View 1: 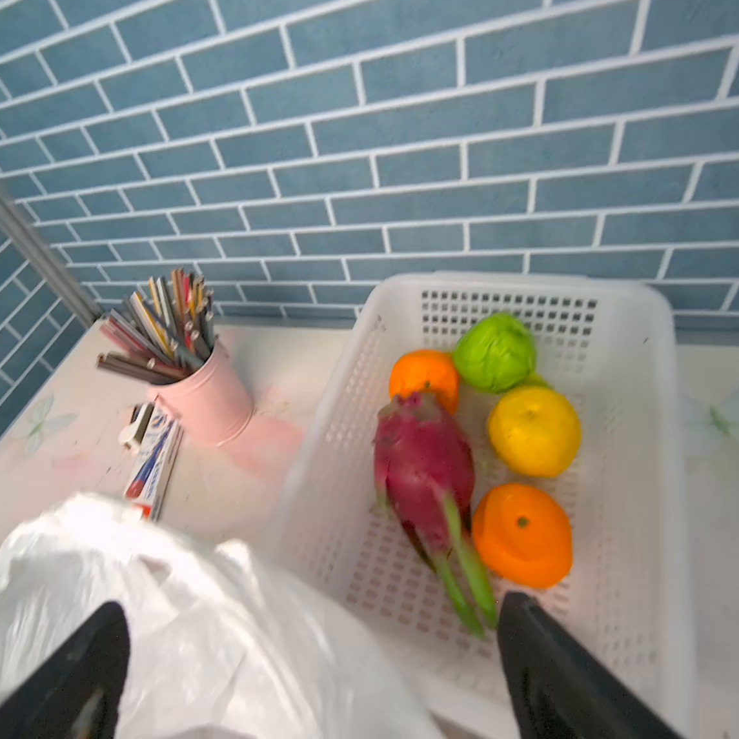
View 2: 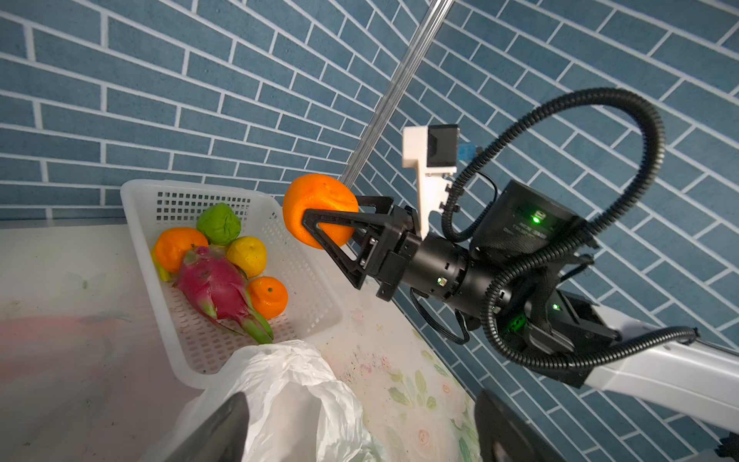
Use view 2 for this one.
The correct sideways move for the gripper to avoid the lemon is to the right.
